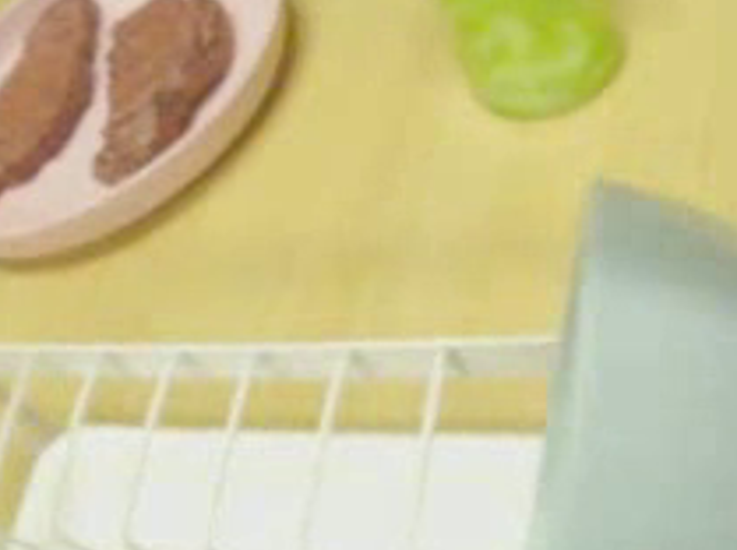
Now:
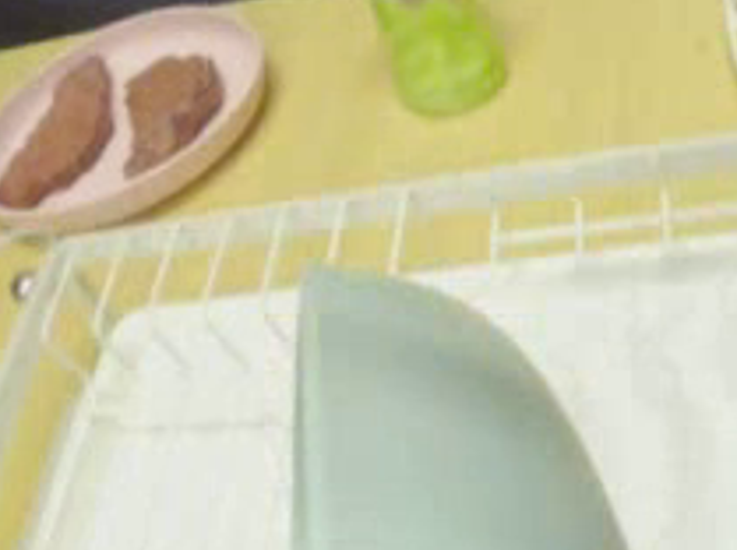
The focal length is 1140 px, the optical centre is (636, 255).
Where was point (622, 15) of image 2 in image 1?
out of view
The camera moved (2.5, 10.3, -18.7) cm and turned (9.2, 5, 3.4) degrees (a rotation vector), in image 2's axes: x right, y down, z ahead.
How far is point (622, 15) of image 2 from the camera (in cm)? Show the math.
Same point in image 1: out of view, so can't triangulate
Depth ≈ 69.8 cm
